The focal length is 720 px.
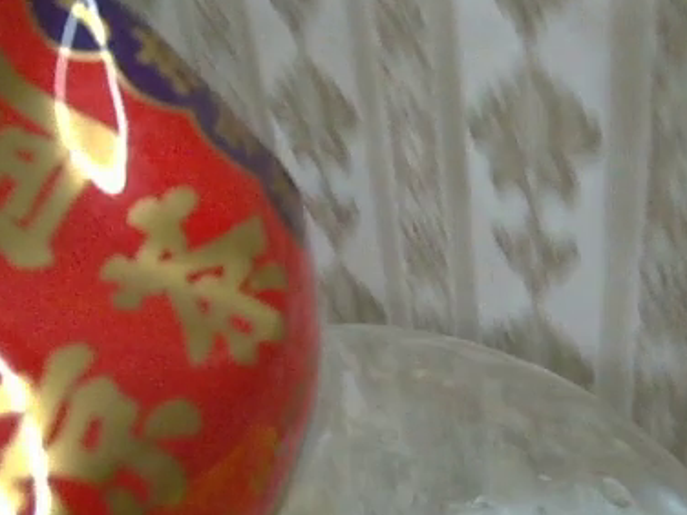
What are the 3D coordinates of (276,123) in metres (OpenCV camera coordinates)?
(-0.042, -0.084, 0.454)

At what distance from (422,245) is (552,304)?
8.3 centimetres

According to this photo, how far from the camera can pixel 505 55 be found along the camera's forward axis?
335mm

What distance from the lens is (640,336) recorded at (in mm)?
353

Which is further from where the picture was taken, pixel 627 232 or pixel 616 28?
pixel 627 232

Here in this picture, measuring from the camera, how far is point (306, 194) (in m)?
0.47

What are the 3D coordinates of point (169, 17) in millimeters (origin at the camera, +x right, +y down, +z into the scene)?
(-114, -156, 474)

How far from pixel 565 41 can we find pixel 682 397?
18.4 centimetres

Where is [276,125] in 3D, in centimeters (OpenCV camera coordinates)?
(-4.2, -8.3, 45.5)

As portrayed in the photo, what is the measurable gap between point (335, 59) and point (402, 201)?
8.8 centimetres

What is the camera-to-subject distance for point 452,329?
0.44m

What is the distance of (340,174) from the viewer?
1.437 ft

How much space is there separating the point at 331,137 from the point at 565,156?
147 millimetres

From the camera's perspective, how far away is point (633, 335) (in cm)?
35.4

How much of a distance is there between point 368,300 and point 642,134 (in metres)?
0.22

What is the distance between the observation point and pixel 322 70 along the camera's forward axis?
1.348 ft

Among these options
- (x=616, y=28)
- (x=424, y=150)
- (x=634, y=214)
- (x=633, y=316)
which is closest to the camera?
(x=616, y=28)

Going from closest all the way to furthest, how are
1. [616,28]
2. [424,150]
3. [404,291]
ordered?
[616,28] → [424,150] → [404,291]

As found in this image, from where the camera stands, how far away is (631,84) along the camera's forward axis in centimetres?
30.3

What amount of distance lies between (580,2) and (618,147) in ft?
0.21

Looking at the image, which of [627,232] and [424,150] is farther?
[424,150]

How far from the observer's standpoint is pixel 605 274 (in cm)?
35.0

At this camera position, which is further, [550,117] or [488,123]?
[488,123]
